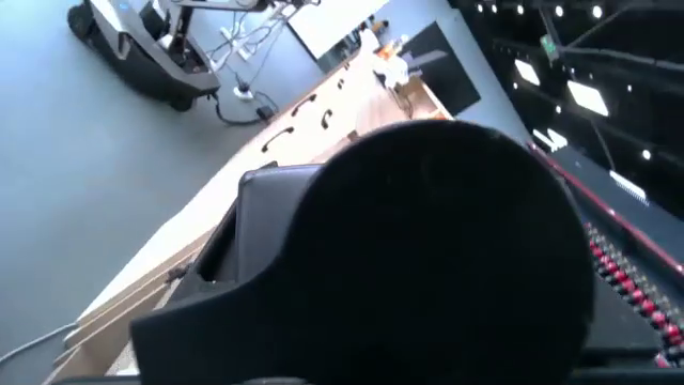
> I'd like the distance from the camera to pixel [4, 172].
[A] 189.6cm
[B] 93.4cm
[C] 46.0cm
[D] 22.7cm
B
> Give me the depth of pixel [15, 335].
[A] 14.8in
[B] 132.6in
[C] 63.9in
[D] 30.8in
D
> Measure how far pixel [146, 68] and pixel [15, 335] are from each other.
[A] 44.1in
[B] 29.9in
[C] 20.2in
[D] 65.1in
A
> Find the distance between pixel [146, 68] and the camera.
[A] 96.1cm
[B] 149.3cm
B
